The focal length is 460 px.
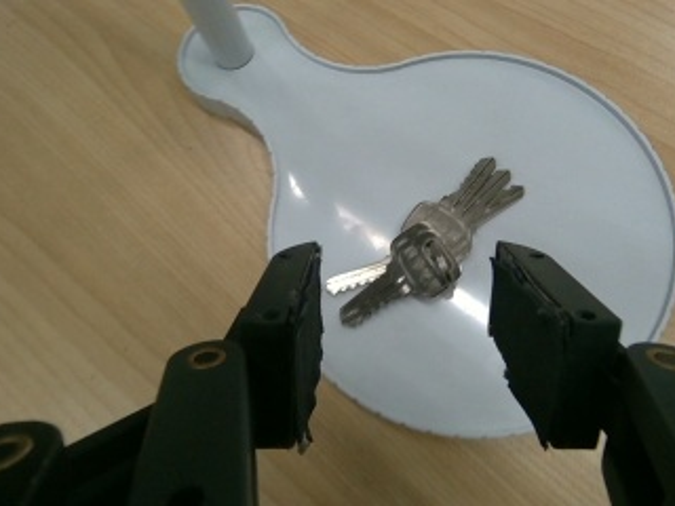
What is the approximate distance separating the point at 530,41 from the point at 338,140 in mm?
110

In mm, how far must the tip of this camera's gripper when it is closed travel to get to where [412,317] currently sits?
75

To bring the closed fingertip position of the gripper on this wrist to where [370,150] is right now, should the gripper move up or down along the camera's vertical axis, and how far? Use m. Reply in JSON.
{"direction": "up", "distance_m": 0.053}

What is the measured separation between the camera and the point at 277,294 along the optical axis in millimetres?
82

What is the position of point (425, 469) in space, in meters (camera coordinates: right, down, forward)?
(0.035, 0.085, 0.179)

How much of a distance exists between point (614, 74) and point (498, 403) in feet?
0.54

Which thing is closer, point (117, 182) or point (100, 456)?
point (100, 456)

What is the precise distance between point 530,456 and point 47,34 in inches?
13.23

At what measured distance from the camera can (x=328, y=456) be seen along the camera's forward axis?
187mm

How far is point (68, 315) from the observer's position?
22.5 cm

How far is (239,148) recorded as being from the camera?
0.23m

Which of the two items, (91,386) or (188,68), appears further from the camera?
(188,68)

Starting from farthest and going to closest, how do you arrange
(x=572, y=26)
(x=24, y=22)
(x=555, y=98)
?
(x=24, y=22) → (x=572, y=26) → (x=555, y=98)

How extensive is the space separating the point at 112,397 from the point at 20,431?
0.555ft

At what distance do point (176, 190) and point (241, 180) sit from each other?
0.111 ft

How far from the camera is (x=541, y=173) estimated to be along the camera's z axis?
191 mm

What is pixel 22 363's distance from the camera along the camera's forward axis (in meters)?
0.22

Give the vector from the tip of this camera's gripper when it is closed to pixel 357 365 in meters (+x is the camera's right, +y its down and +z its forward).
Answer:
(-0.008, 0.038, 0.069)

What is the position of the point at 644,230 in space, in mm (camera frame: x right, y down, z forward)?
(124, -9, 176)

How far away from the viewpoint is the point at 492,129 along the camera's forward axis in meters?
0.20

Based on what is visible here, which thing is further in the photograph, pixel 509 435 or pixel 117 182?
pixel 117 182

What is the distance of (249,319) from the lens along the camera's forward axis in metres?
0.07

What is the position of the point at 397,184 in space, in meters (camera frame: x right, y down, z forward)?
(0.027, -0.030, 0.201)

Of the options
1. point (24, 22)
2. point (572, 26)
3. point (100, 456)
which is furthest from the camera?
point (24, 22)

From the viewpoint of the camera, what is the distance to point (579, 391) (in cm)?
7.1

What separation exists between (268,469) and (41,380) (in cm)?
11.6

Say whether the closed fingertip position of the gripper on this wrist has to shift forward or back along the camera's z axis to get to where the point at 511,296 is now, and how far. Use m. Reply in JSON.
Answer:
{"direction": "back", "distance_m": 0.021}
